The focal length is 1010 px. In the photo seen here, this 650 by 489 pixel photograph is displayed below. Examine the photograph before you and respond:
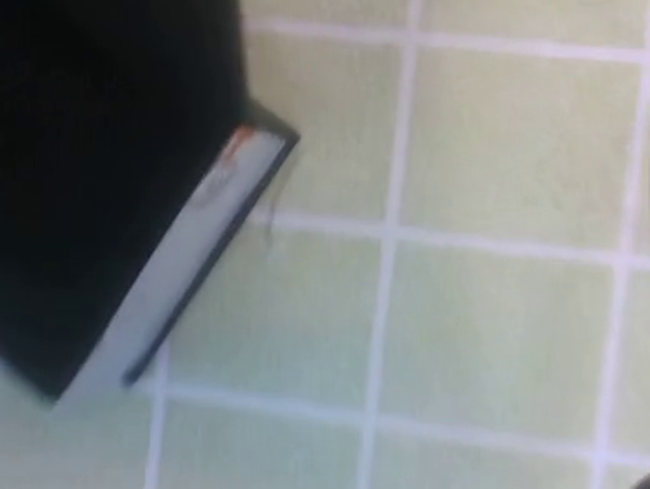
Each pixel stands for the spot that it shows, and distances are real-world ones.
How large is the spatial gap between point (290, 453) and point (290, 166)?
0.065m

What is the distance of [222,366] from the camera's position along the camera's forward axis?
0.230 m

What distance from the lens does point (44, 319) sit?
20.0cm

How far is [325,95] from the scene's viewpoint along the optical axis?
226 millimetres

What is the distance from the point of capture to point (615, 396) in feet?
0.690

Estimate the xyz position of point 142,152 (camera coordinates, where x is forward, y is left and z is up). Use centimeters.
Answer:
(19.7, 3.5, 1.7)

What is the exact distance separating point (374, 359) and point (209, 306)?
40 mm

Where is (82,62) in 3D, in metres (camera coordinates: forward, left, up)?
(0.201, 0.046, 0.035)

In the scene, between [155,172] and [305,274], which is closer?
[155,172]

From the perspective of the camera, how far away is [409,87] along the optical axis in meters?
0.222

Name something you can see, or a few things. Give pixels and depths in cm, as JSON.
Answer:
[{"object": "case", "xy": [175, 272], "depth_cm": 21.4}]

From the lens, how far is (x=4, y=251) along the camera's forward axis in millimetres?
203

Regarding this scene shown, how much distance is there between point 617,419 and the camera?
21.0 centimetres

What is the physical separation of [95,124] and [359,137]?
57 mm

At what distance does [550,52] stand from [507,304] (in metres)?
0.054

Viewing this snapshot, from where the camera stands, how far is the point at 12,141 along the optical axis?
0.205 m
